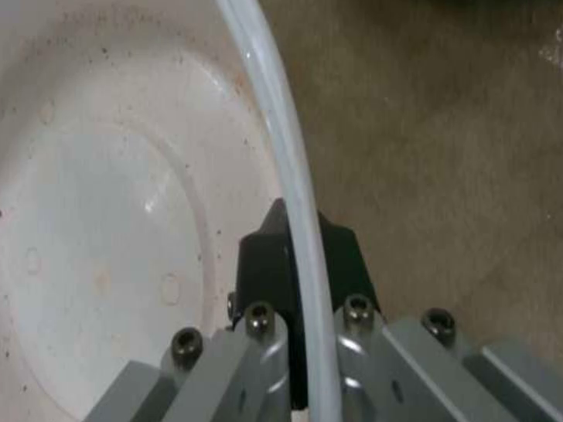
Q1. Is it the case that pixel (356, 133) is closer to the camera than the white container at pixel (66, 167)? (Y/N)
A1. N

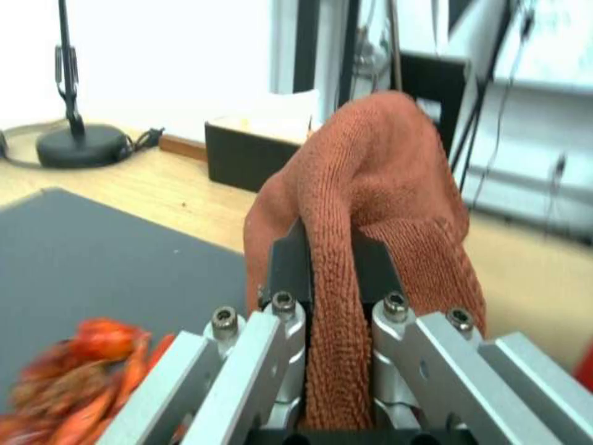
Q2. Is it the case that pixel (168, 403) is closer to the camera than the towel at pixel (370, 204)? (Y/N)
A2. Y

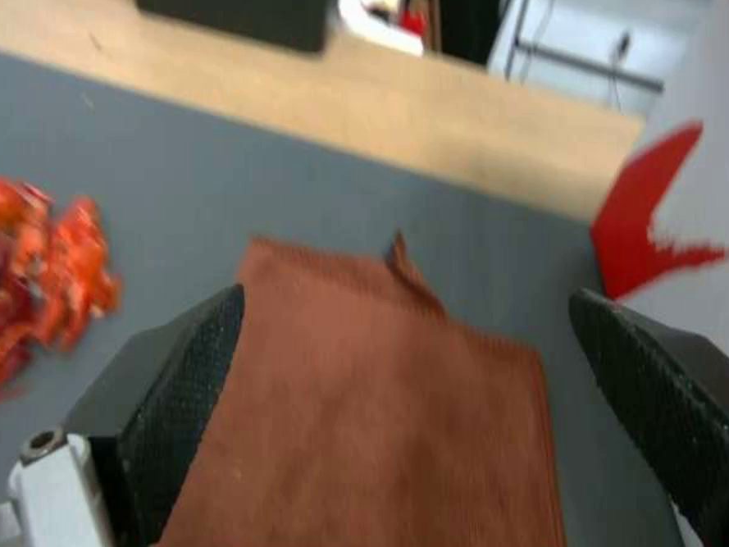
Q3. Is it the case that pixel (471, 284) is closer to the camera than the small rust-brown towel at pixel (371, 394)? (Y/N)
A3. N

